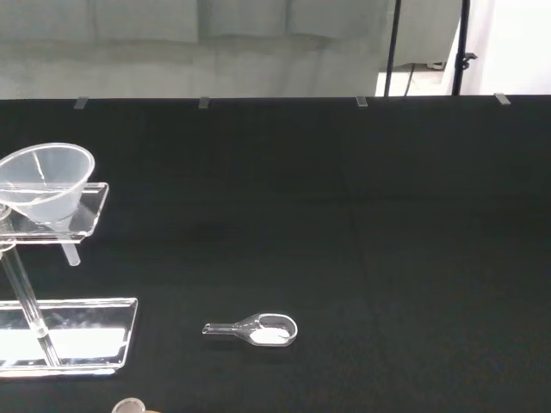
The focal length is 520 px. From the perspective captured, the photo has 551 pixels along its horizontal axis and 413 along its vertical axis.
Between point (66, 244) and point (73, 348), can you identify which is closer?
point (66, 244)

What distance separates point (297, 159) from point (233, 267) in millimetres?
271

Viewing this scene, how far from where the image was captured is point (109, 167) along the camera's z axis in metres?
0.855

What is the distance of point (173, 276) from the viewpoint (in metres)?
0.670

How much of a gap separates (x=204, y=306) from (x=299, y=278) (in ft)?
0.412

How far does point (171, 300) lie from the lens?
63.8 centimetres

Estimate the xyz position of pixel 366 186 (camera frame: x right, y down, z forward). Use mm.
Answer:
(140, -33, 831)

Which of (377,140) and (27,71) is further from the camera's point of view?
(27,71)

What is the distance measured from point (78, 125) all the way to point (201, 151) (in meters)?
0.241

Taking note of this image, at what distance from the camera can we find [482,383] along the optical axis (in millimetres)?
562

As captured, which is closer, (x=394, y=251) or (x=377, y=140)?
(x=394, y=251)

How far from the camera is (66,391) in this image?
1.778ft

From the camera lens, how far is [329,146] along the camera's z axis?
0.920 metres

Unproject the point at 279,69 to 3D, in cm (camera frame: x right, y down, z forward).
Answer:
(0.4, -35.1, 133.6)

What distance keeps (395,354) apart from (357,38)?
92.7cm

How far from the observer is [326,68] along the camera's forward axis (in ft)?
4.418

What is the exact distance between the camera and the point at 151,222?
75.1 centimetres

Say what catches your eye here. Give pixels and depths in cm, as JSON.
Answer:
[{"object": "funnel", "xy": [46, 182], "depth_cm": 49.8}]
